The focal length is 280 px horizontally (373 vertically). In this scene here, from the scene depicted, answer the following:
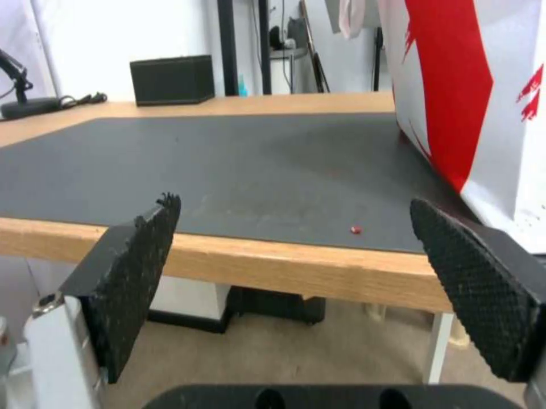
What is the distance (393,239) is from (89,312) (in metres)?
0.210

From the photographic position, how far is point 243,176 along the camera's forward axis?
1.110 ft

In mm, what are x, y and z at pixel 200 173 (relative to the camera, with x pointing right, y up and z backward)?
(-95, 28, -358)

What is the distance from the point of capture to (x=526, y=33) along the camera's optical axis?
0.167 meters

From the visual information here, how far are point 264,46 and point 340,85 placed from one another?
5.722 feet

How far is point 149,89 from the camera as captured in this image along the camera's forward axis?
798 millimetres

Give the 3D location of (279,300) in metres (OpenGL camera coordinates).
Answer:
(0.024, -0.331, -1.243)

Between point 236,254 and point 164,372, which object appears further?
point 164,372

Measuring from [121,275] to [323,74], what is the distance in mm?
3056

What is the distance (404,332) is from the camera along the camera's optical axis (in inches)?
44.74

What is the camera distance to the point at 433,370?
88.9cm

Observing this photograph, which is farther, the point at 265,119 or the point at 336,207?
the point at 265,119

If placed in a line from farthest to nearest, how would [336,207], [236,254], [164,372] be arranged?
1. [164,372]
2. [336,207]
3. [236,254]

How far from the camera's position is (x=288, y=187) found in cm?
30.8

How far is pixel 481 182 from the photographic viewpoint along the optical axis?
20.8 centimetres

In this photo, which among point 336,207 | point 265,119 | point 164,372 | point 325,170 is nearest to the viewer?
point 336,207

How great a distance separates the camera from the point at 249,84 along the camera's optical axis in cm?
144.9

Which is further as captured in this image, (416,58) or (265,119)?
(265,119)

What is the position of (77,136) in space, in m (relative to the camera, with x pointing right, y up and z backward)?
(-0.403, 0.101, -0.562)

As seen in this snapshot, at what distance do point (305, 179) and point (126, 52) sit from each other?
2.868ft

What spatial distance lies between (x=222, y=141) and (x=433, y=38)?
321mm

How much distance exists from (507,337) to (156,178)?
356 mm

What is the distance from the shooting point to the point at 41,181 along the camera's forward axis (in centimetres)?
37.6
